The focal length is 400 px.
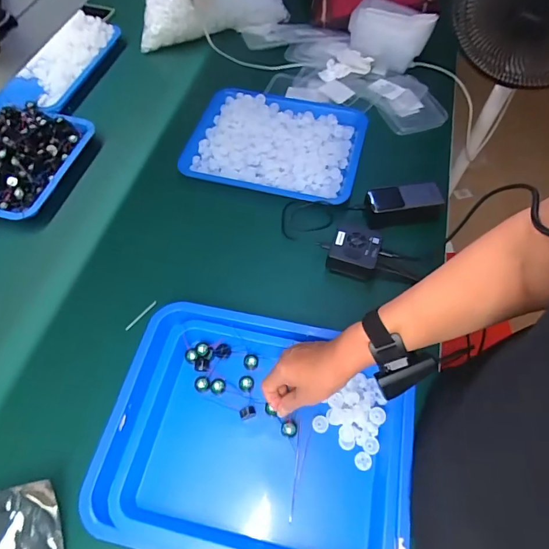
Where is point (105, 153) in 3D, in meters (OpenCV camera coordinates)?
(-0.336, -0.241, 0.797)

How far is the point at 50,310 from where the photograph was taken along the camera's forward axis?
769mm

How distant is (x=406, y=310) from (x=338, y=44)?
701mm

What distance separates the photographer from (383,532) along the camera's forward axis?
0.470 meters

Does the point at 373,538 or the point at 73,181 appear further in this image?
the point at 73,181

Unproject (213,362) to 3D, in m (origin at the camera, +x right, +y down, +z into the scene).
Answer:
(-0.086, 0.125, 0.578)

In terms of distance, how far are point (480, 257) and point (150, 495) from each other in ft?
1.531

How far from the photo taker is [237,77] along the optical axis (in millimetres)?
871

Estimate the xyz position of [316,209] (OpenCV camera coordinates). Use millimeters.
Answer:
(75, -116, 709)

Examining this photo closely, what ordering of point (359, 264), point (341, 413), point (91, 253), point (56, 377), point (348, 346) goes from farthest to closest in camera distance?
point (91, 253), point (56, 377), point (359, 264), point (341, 413), point (348, 346)

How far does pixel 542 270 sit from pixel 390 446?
29.5 centimetres

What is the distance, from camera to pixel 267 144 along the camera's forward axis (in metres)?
0.761

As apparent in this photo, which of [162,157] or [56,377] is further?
[162,157]

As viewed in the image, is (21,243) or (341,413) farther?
(21,243)

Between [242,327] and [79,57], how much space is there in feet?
2.373

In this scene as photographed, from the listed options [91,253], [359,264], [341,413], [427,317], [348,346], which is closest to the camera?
[427,317]

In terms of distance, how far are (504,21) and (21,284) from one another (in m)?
0.986

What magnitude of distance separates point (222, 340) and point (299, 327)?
112 millimetres

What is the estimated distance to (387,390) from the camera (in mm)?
454

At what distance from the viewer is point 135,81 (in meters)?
0.870

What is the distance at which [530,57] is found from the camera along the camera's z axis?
29.88 inches

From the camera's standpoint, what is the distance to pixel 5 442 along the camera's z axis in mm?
632

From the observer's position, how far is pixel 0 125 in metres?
0.712
